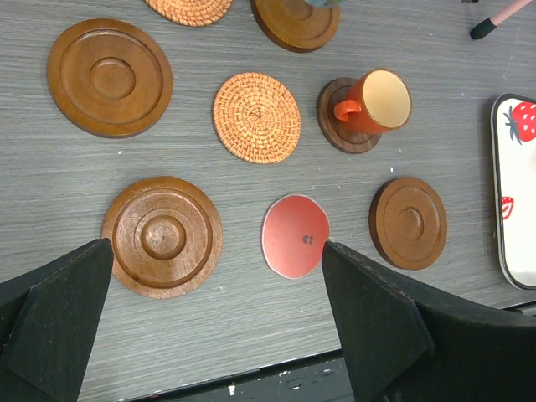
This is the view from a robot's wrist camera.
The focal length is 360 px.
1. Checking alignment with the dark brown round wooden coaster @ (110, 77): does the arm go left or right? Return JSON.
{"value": "left"}
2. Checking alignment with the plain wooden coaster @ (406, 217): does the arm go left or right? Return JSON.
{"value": "right"}
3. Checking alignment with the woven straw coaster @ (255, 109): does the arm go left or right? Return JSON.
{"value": "right"}
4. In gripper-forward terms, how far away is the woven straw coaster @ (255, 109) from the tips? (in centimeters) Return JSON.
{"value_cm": 23.1}
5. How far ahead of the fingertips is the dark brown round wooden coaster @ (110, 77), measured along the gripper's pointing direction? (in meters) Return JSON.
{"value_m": 0.216}
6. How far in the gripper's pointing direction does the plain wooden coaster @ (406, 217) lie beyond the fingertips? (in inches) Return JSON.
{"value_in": 6.9}
